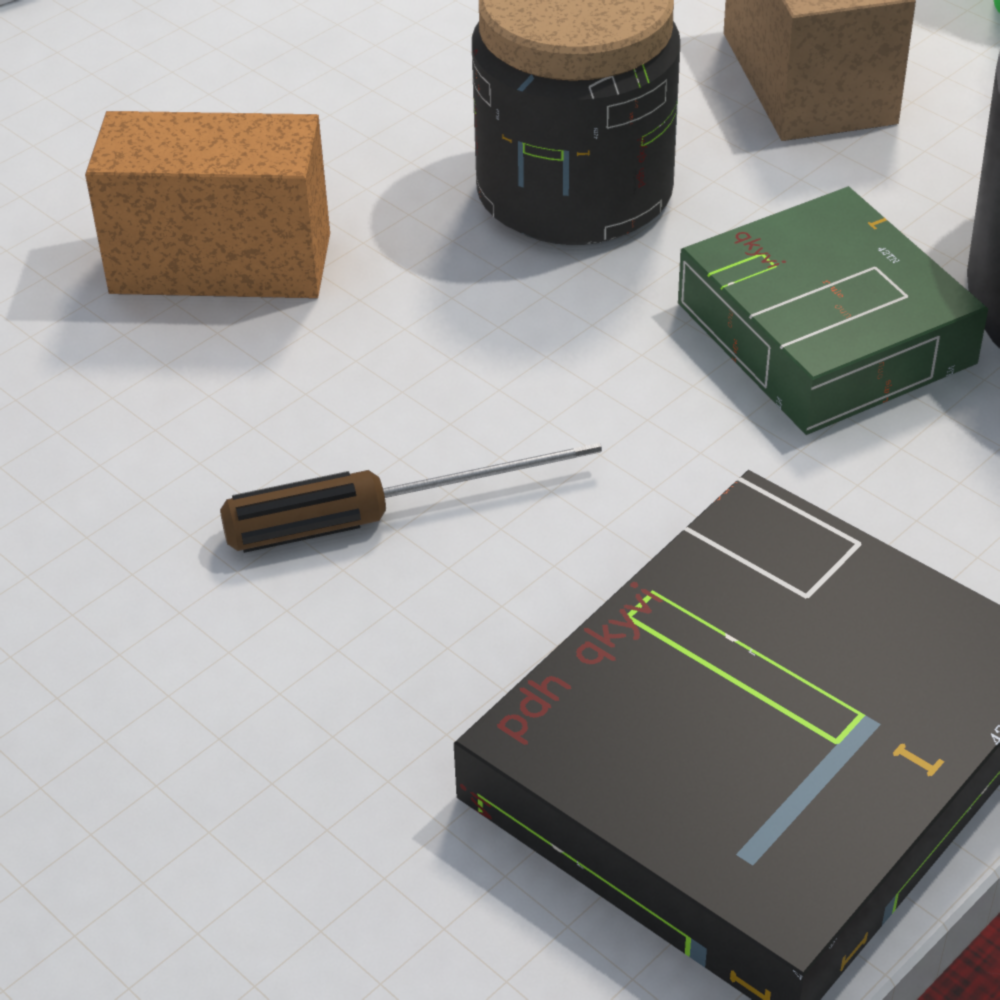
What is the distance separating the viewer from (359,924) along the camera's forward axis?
2.018 feet

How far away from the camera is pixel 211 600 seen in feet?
2.32

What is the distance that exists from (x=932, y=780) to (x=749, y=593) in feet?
0.29

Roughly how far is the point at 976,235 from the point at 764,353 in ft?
0.34

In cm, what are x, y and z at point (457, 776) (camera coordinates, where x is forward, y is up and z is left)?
(63.7, -8.5, 1.3)

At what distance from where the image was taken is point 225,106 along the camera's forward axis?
918mm

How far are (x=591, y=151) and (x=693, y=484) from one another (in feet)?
0.48

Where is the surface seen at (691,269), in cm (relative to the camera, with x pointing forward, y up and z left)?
(79.3, 8.8, -7.3)

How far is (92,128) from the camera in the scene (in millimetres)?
908

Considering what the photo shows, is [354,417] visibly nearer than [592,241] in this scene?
Yes

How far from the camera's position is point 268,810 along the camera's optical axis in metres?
0.65

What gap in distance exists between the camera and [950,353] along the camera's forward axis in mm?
772

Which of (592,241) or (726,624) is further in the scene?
(592,241)

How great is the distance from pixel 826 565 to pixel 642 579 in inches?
2.38

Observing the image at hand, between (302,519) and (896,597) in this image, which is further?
(302,519)

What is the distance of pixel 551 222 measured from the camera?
32.61 inches

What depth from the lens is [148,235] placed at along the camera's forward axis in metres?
0.80

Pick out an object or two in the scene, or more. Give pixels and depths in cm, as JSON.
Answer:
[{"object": "box", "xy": [210, 203], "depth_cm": 79.0}]
